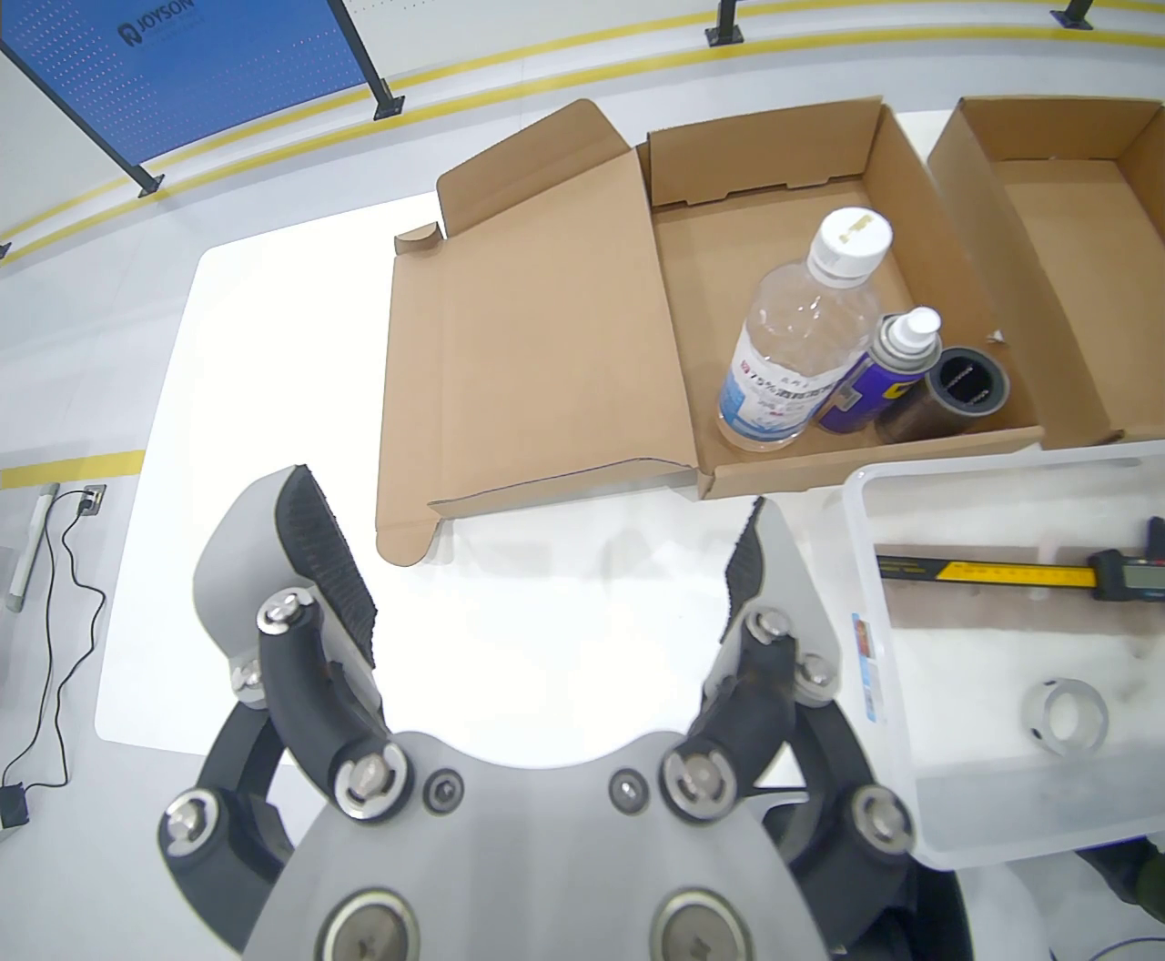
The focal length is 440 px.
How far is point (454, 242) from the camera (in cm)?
44.8
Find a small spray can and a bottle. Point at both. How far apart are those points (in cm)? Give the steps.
Small spray can: at (907, 345), depth ≈ 24.2 cm
Bottle: at (815, 311), depth ≈ 21.1 cm
Gap across the image ≈ 7.6 cm
Depth gap = 24.2 - 21.1 = 3.1 cm
Total distance = sqrt(gap across the image^2 + depth gap^2) = sqrt(7.6^2 + 3.1^2) = 8.2 cm
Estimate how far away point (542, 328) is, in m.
0.370
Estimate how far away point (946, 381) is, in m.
0.279
